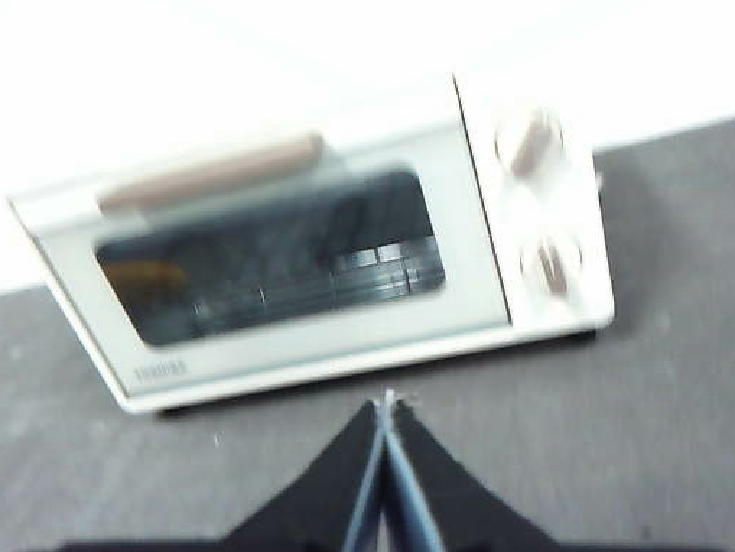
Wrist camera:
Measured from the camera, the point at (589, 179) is 365 mm away.
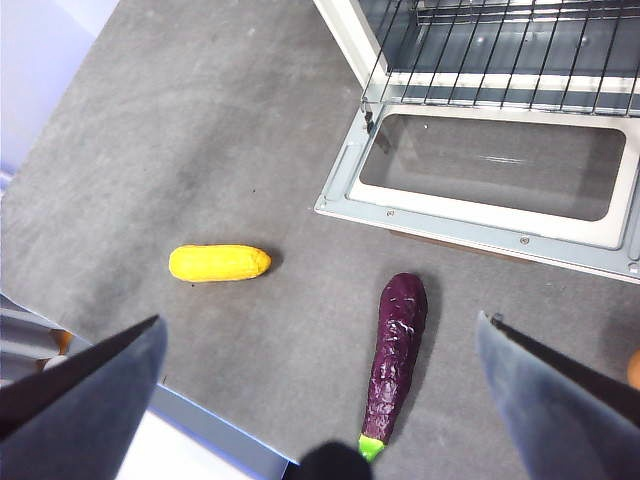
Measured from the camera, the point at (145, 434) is 504 mm away.
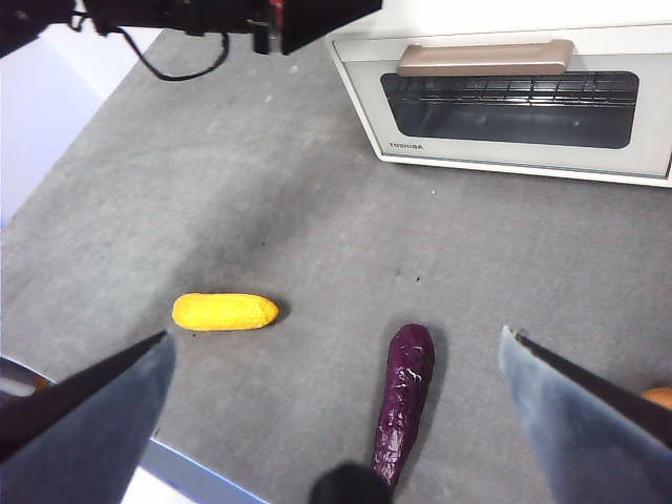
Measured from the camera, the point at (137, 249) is 688 mm away.
